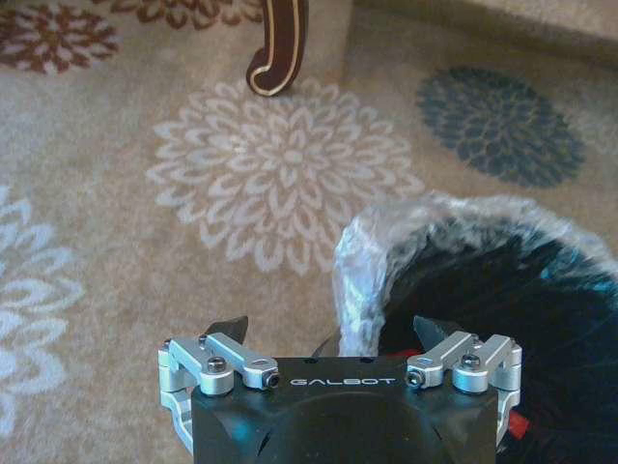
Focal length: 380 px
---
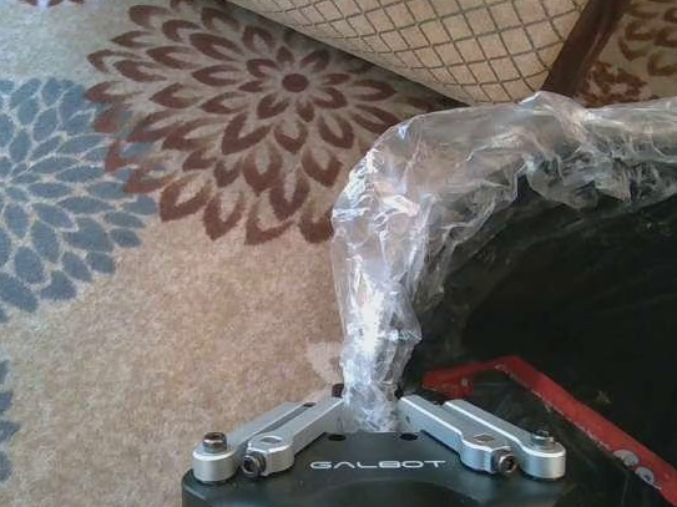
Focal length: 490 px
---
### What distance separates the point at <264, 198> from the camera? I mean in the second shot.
61.3 centimeters

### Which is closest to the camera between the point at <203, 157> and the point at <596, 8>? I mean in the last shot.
The point at <596, 8>

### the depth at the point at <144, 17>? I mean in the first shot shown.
78.8 centimeters

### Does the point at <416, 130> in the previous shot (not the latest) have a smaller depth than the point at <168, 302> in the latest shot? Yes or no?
No

